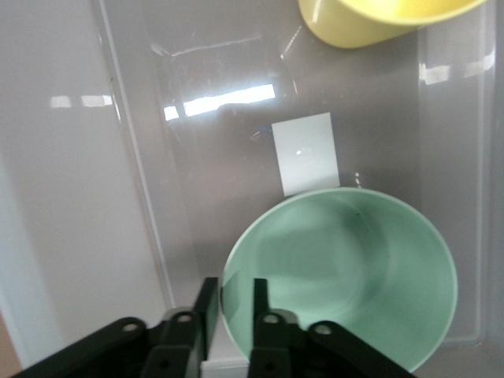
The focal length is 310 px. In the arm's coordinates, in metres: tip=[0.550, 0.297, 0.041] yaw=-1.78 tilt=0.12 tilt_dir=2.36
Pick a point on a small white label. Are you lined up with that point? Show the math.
Small white label: at (305, 153)
Where the gripper would land: (235, 306)
Error right in the image ≈ 0.041 m
Error up in the image ≈ 0.079 m
Image right, in the arm's axes = (cos(yaw), sin(yaw)) = (cos(-1.78), sin(-1.78)) = (-0.208, -0.978)
Image up, in the arm's axes = (-sin(yaw), cos(yaw)) = (0.978, -0.208)
Move = error right × image right + error up × image up = 0.041 × (-0.208, -0.978) + 0.079 × (0.978, -0.208) = (0.069, -0.057) m
New position = tip + move = (0.550, 0.297) + (0.069, -0.057) = (0.619, 0.240) m
Length of the move = √(0.069² + (-0.057)²) = 0.089 m
Lined up (within 0.02 m)? 0.089 ≥ 0.02, so no
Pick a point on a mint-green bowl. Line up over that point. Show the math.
Mint-green bowl: at (346, 276)
Where the gripper would land: (235, 306)
Error right in the image ≈ 0.069 m
Error up in the image ≈ -0.003 m
Image right, in the arm's axes = (cos(yaw), sin(yaw)) = (cos(-1.78), sin(-1.78)) = (-0.208, -0.978)
Image up, in the arm's axes = (-sin(yaw), cos(yaw)) = (0.978, -0.208)
Move = error right × image right + error up × image up = 0.069 × (-0.208, -0.978) + (-0.003) × (0.978, -0.208) = (-0.017, -0.067) m
New position = tip + move = (0.550, 0.297) + (-0.017, -0.067) = (0.533, 0.230) m
Length of the move = √((-0.017)² + (-0.067)²) = 0.069 m
Lined up already (within 0.02 m)? 0.069 ≥ 0.02, so no
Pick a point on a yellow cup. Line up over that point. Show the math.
Yellow cup: at (378, 20)
Where the gripper would land: (235, 306)
Error right in the image ≈ 0.055 m
Error up in the image ≈ 0.125 m
Image right, in the arm's axes = (cos(yaw), sin(yaw)) = (cos(-1.78), sin(-1.78)) = (-0.208, -0.978)
Image up, in the arm's axes = (-sin(yaw), cos(yaw)) = (0.978, -0.208)
Move = error right × image right + error up × image up = 0.055 × (-0.208, -0.978) + 0.125 × (0.978, -0.208) = (0.111, -0.080) m
New position = tip + move = (0.550, 0.297) + (0.111, -0.080) = (0.661, 0.217) m
Length of the move = √(0.111² + (-0.080)²) = 0.137 m
Lined up already (within 0.02 m)? 0.137 ≥ 0.02, so no
